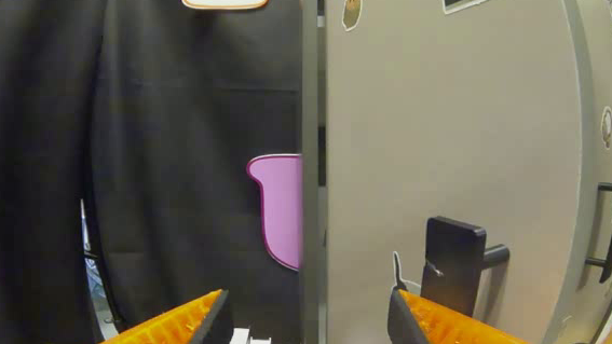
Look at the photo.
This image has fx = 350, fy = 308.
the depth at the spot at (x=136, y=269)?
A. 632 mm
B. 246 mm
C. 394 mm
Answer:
A. 632 mm
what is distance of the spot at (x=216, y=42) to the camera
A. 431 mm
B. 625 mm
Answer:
B. 625 mm
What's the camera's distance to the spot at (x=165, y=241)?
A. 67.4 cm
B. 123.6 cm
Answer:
A. 67.4 cm
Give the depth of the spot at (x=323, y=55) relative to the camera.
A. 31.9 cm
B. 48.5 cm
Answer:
A. 31.9 cm
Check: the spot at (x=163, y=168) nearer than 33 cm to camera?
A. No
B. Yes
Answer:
A. No
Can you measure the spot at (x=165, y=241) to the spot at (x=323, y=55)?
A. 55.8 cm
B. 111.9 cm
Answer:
A. 55.8 cm
